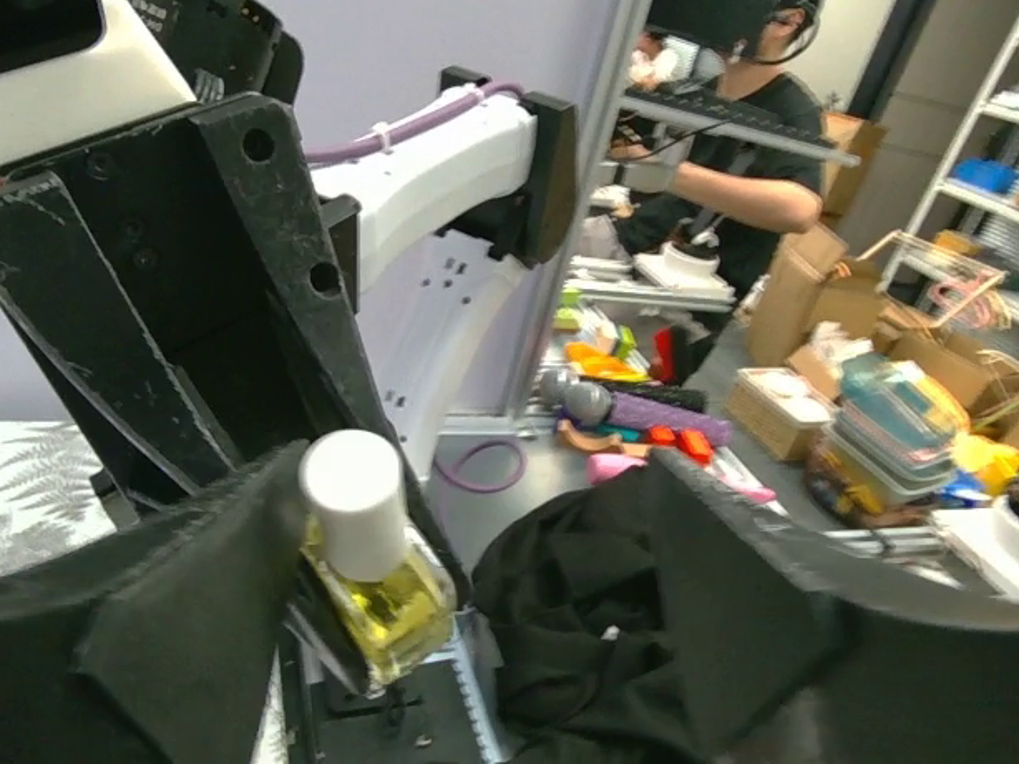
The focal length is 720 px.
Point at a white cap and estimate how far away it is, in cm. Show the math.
Location: (352, 465)
Edges: (313, 509), (404, 502)
Apparent size = sqrt((404 - 313)^2 + (509 - 502)^2) = 91 px
Real size ≈ 1.5 cm
Depth = focal length * real size / apparent size = 720 * 1.5 / 91 = 11.9 cm
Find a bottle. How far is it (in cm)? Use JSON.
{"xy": [367, 552], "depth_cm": 12.7}
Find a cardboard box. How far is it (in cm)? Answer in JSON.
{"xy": [812, 249], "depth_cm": 305.6}
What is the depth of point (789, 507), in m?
2.48
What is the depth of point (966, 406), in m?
2.99
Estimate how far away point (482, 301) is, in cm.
51.3
